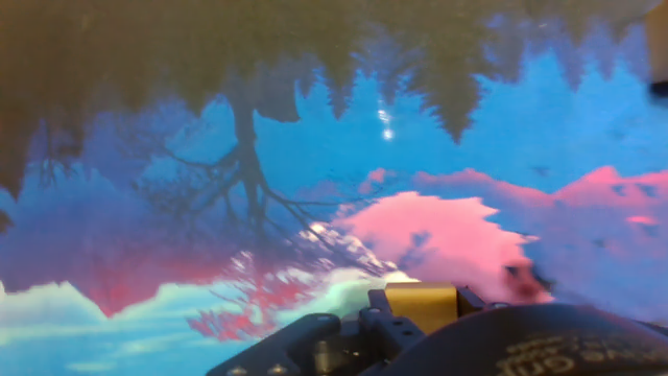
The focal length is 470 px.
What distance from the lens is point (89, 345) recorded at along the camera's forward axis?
1.207ft

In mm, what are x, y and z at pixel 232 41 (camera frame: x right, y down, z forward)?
(-82, -113, 359)

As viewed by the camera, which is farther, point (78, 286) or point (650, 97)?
point (78, 286)

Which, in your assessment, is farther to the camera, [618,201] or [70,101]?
[70,101]

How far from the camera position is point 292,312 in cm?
35.7

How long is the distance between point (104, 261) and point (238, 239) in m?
0.106

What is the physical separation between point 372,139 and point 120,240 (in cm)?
20.9

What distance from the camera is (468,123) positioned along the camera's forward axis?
1.139 feet

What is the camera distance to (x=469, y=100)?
34.7 centimetres

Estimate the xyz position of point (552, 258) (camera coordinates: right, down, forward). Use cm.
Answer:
(15.4, 5.0, 34.4)

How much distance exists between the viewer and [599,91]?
34.1 centimetres

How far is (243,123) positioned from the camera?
1.177 feet

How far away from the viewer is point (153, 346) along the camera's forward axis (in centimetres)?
36.5

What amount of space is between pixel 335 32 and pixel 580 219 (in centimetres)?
22.6

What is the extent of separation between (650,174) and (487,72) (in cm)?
13.7

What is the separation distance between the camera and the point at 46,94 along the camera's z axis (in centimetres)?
36.9

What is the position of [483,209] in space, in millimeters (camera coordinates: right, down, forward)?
(105, 14, 347)

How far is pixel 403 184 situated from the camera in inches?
13.82

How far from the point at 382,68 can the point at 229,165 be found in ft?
0.449

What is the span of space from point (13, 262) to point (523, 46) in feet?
1.388
